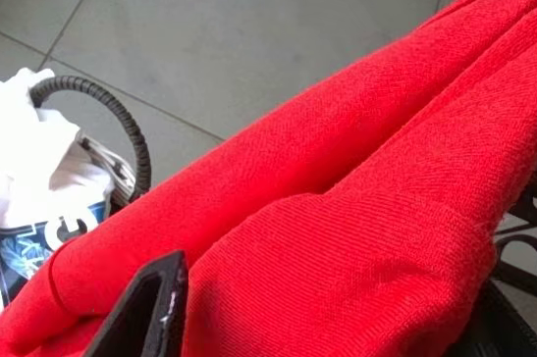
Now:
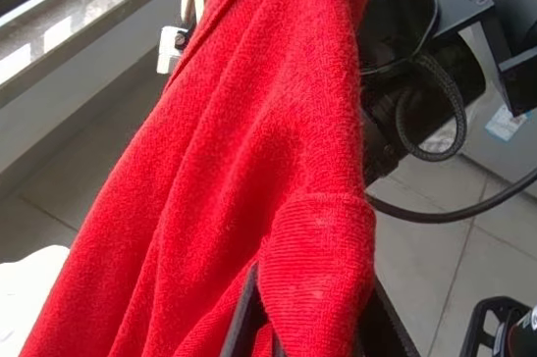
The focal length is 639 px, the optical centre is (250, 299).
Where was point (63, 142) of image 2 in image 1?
out of view
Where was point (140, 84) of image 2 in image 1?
out of view
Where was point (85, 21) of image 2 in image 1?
out of view
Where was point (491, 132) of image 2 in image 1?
out of view
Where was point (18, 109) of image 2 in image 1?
out of view
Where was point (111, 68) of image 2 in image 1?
out of view
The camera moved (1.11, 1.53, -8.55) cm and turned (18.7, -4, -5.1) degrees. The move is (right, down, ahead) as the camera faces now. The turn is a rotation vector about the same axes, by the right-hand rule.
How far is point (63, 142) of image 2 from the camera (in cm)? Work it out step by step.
Match in image 1: out of view, so can't triangulate
Depth by eye ≈ 129.2 cm
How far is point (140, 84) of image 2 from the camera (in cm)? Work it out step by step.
Match in image 1: out of view, so can't triangulate
Depth by eye ≈ 148.4 cm
